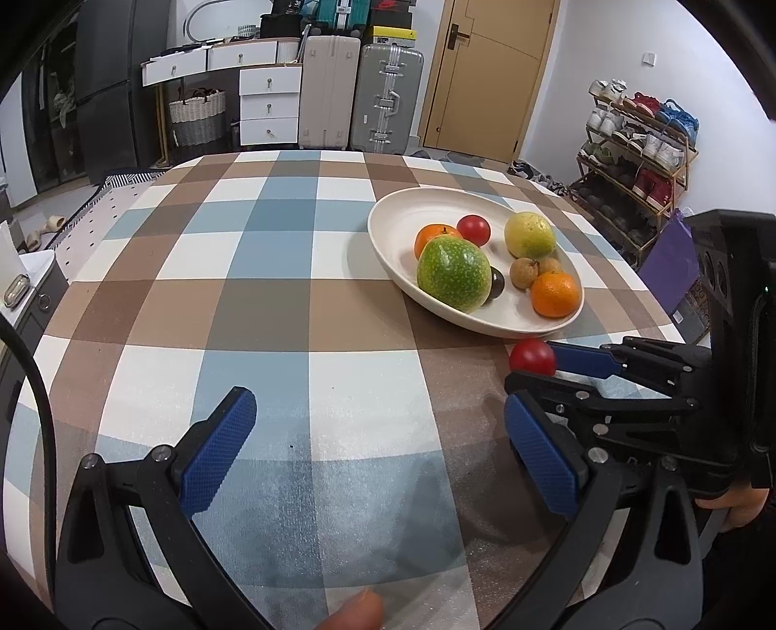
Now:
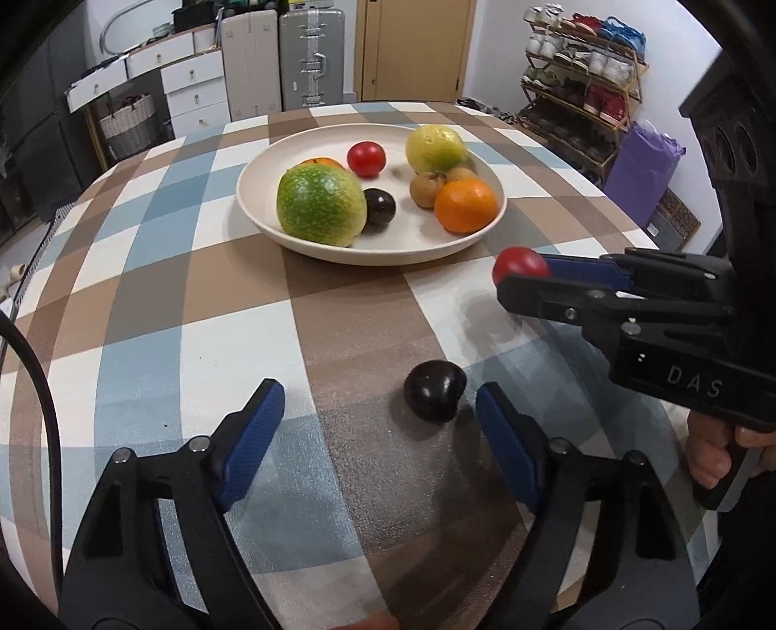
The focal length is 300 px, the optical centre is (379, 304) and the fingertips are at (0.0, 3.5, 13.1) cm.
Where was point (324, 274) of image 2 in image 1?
[443, 331]
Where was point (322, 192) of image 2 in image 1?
[470, 268]
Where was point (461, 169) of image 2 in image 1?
[552, 259]
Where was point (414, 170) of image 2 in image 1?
[509, 250]
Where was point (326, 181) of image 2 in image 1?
[470, 258]
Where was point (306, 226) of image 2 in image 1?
[450, 293]
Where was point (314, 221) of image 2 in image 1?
[458, 290]
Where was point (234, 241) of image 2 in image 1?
[359, 281]
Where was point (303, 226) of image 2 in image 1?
[448, 292]
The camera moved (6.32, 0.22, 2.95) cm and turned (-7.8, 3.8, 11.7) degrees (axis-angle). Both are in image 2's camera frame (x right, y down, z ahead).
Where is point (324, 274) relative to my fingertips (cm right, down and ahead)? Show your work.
Match in image 1: (443, 331)
Lens distortion: small
Without the rotation = (443, 331) rotated by (7.8, -3.8, -11.7) degrees = (422, 279)
Shift in x = 422 - 324 = 98 px
Pixels from centre = 422 - 379 = 43 px
Depth = (focal length * move right - pixels from centre * move ahead) / shift = (300 * 6.32 - 43 * 2.95) / 98 = (1896 - 126.85) / 98 = 1769.15 / 98 = 18.1 cm
Right of the camera = (x - centre x) * depth / focal length = (324 - 379) * 18.1 / 300 = -3.3 cm
Down from the camera = (y - centre y) * depth / focal length = (274 - 304) * 18.1 / 300 = -1.8 cm
Offset = (right, down, depth) - fingertips = (-3.3, -1.8, 18.1) - (0.0, 3.5, 13.1) = (-3.3, -5.3, 5.0) cm
Would the fingertips close on that exact spot? no
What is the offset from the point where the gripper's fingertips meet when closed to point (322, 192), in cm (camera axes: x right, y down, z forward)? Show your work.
Match in image 1: (470, 268)
Lens distortion: small
Without the rotation = (470, 268) rotated by (7.8, -3.8, -11.7) degrees = (438, 211)
Shift in x = 438 - 322 = 116 px
Pixels from centre = 438 - 379 = 59 px
Depth = (focal length * move right - pixels from centre * move ahead) / shift = (300 * 6.32 - 59 * 2.95) / 116 = (1896 - 174.05) / 116 = 1721.95 / 116 = 14.8 cm
Right of the camera: about -3.1 cm
Down from the camera: about -6.0 cm
Offset = (right, down, depth) - fingertips = (-3.1, -6.0, 14.8) - (0.0, 3.5, 13.1) = (-3.1, -9.5, 1.7) cm
Would the fingertips close on that exact spot? no
